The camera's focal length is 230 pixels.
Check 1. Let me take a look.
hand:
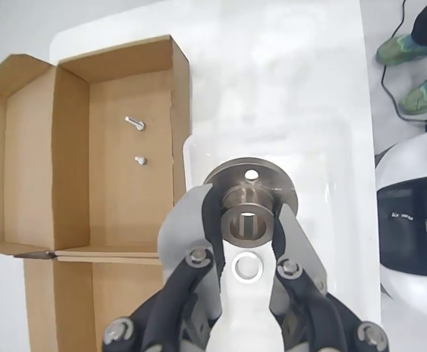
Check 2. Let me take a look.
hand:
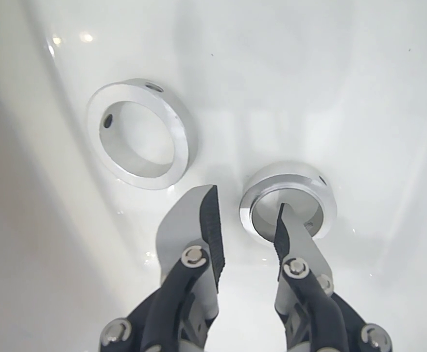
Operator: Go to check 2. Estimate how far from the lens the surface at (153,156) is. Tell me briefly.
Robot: The camera is 5.1 inches from the surface at (153,156).
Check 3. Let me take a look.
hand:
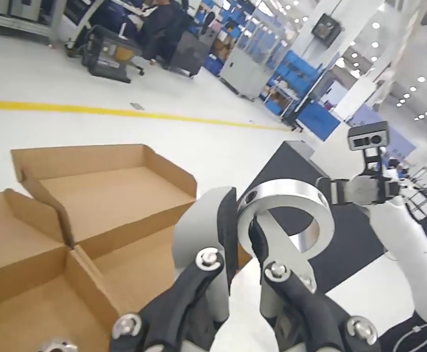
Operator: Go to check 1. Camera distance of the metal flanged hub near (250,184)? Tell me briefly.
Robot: 4.7 inches, roughly.
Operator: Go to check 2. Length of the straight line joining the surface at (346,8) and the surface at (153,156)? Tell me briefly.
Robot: It's about 4.1 inches.
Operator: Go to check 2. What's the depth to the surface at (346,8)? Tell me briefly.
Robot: I'd say 3.3 inches.
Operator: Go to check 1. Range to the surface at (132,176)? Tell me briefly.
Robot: I'd estimate 17.2 inches.
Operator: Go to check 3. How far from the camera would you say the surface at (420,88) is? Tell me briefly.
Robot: Maybe 243.6 inches.
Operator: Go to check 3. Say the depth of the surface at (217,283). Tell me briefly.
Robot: Close to 3.0 inches.
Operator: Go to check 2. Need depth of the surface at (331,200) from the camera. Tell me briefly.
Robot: I'd say 4.1 inches.
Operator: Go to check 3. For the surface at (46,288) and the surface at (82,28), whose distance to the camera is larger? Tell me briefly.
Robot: It would be the surface at (82,28).
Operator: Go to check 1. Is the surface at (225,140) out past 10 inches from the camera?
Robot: Yes.
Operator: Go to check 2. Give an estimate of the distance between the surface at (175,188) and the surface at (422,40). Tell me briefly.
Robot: Straight line: 5.1 inches.
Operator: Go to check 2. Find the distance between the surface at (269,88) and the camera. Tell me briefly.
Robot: Maybe 4.1 inches.
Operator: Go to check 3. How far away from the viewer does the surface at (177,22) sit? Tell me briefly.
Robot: Maybe 156.7 inches.
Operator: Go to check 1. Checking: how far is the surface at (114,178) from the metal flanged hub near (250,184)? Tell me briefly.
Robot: The distance is about 15.1 inches.
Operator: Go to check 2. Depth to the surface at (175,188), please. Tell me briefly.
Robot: About 5.5 inches from the camera.
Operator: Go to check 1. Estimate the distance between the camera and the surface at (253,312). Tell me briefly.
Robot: Roughly 13.2 inches.
